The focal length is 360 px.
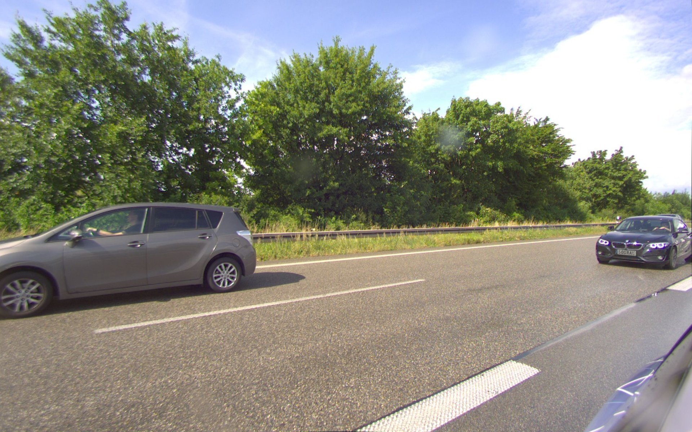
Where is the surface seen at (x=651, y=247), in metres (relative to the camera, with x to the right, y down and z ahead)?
(8.34, 0.93, 9.62)

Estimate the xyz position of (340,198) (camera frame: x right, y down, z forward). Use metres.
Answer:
(-0.03, -0.67, 18.69)

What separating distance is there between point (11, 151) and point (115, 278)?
9.35 meters

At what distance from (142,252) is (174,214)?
0.79m

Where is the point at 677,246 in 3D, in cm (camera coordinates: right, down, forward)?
(903, 90, 960)

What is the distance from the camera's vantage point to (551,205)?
32.6 meters

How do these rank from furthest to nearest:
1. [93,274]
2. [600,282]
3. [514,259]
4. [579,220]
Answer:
[579,220]
[514,259]
[600,282]
[93,274]

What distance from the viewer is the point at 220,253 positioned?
6341 millimetres

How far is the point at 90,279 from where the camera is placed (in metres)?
5.34

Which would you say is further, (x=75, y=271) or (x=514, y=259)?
(x=514, y=259)

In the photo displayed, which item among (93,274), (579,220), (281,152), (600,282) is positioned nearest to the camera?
(93,274)

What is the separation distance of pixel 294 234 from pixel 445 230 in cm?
848

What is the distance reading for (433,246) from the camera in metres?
15.8

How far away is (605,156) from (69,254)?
5288 centimetres

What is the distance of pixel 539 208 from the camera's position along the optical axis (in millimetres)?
29750

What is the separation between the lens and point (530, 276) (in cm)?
830

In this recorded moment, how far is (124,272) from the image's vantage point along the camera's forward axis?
5.62m

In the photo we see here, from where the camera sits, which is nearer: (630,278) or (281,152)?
(630,278)

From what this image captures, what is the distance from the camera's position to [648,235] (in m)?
9.91

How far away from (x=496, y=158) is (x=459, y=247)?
54.0 feet

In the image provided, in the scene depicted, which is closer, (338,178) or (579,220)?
(338,178)

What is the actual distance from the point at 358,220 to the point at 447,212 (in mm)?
7902

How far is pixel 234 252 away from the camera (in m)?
6.96
